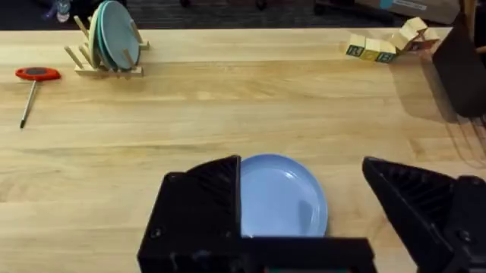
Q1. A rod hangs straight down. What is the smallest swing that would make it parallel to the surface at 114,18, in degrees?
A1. 11°

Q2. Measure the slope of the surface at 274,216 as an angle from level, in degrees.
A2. 1°

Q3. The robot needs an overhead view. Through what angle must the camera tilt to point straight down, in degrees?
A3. 24°

